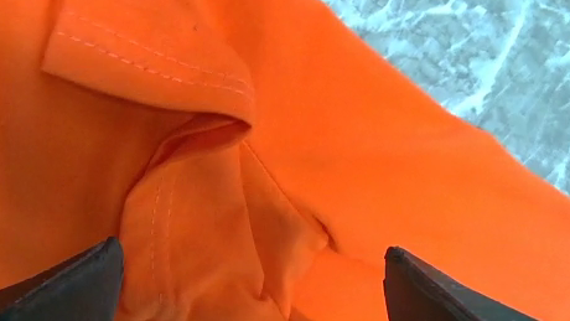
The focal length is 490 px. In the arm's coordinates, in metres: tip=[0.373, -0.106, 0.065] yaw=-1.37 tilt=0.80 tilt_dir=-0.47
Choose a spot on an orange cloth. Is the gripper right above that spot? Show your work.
Orange cloth: pixel (103, 67)
Spot straight below the gripper: (197, 219)
Error right in the picture ≈ -0.032 m
Error up in the picture ≈ 0.055 m
Picture right, in the arm's axes = (cos(yaw), sin(yaw)) = (cos(-1.37), sin(-1.37)) = (0.199, -0.980)
Picture up, in the arm's axes = (-sin(yaw), cos(yaw)) = (0.980, 0.199)
Move = error right × picture right + error up × picture up = -0.032 × (0.199, -0.980) + 0.055 × (0.980, 0.199) = (0.048, 0.042) m
Goal = tip + move = (0.373, -0.106) + (0.048, 0.042) = (0.421, -0.064) m
Length of the move = √(0.048² + 0.042²) = 0.064 m
Lined up (within 0.02 m)? 0.064 ≥ 0.02, so no
